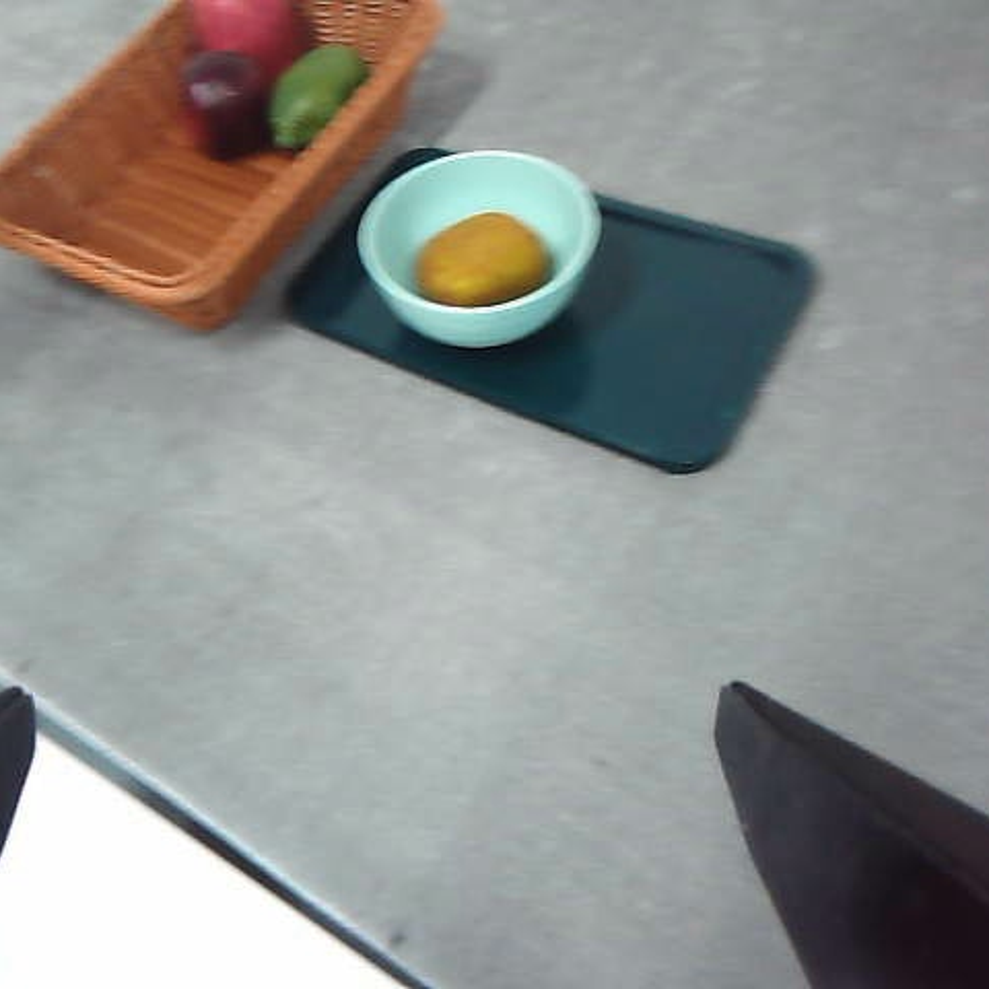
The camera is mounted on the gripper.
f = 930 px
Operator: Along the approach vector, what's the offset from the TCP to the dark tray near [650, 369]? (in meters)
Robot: 0.378 metres
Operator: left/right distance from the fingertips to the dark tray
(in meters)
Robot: 0.145 metres right
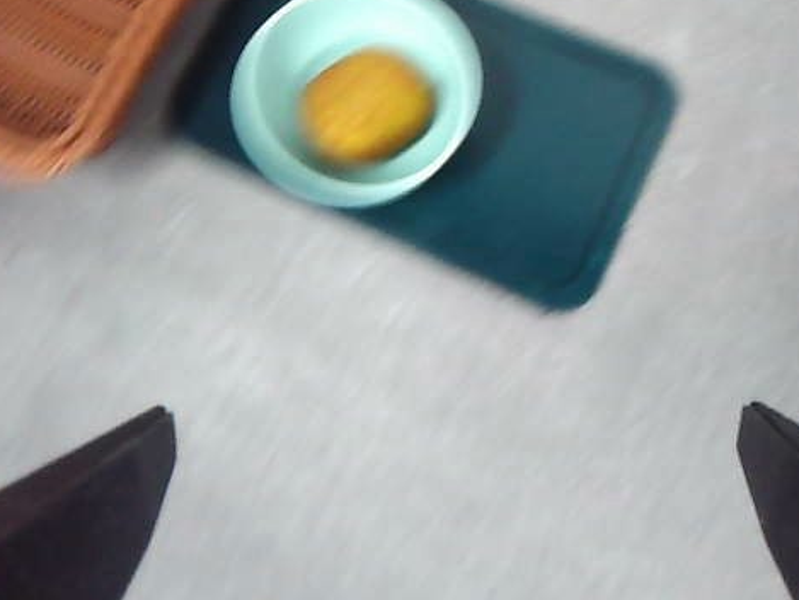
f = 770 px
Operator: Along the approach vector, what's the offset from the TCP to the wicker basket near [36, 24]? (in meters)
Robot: 0.369 metres
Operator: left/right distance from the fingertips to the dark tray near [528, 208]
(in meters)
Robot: 0.041 metres right
